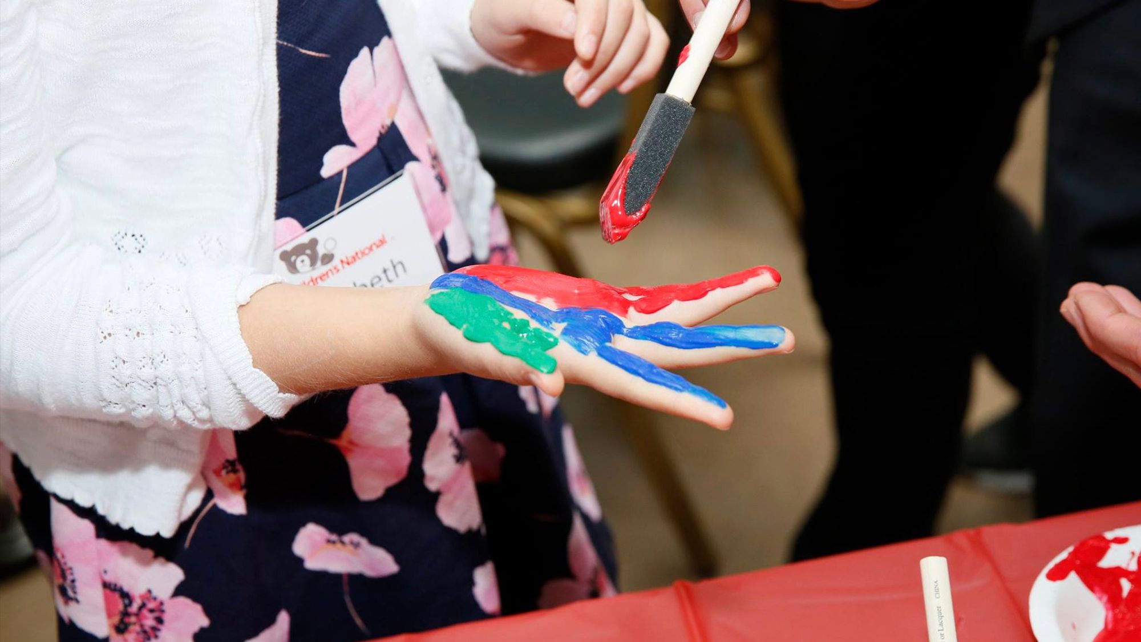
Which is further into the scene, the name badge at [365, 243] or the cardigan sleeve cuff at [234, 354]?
The name badge
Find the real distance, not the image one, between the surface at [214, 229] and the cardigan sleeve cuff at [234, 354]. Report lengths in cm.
7.2 cm
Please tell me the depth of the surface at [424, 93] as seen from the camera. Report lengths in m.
0.667 m
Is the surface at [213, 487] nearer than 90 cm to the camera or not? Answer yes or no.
Yes
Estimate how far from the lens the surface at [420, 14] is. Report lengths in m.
0.691 m
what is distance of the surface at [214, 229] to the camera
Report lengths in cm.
58.6 cm
